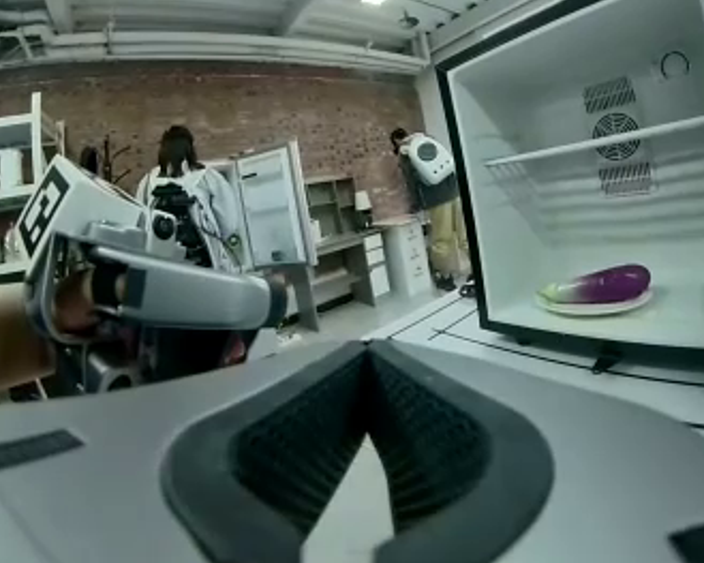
Operator: Depth comparison between point (356, 240) and the eggplant located at (610, 285): which is farther?
Robot: point (356, 240)
Operator: What distance is point (632, 217) from the camera at, in cm? Leave out the unit.
Robot: 43.2
Operator: Distance from camera: which is greater, point (572, 180) or point (630, 22)?
Robot: point (572, 180)
Operator: Compare point (529, 277) with point (666, 97): which one is closer to the camera?
Robot: point (666, 97)
Operator: Can you tell how far point (255, 253) is from the camera, in cm? Leave out the unit.
Robot: 217.6
Operator: How far is point (630, 22) from the eggplant located at (610, 285), in cm? Leave out the unit.
Robot: 36.0
